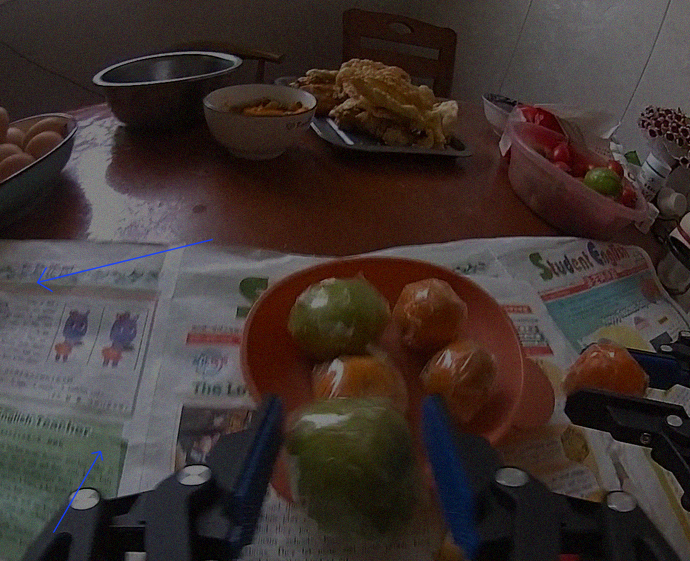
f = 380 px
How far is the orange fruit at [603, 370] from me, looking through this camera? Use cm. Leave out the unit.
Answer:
13.4
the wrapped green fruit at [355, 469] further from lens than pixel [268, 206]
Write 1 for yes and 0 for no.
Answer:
0
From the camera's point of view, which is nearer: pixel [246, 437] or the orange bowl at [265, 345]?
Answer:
pixel [246, 437]
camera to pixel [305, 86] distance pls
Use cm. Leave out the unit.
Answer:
49.3
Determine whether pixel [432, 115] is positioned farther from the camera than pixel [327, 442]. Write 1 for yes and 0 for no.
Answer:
1
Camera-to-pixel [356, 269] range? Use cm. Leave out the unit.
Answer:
23.7
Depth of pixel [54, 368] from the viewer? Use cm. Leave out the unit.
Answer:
16.8
